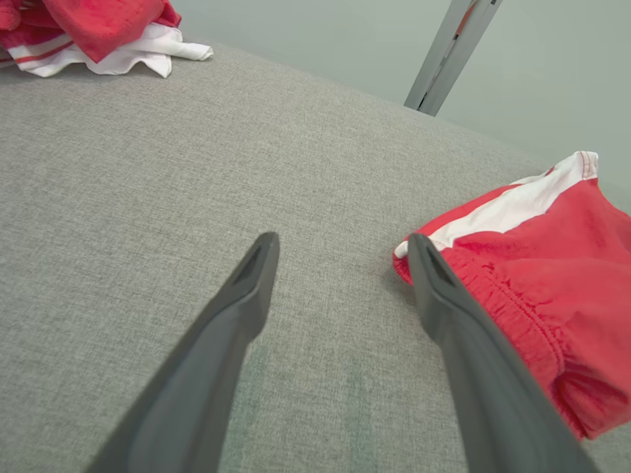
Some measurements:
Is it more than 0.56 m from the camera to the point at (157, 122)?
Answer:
no
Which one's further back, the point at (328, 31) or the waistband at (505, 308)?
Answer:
point at (328, 31)
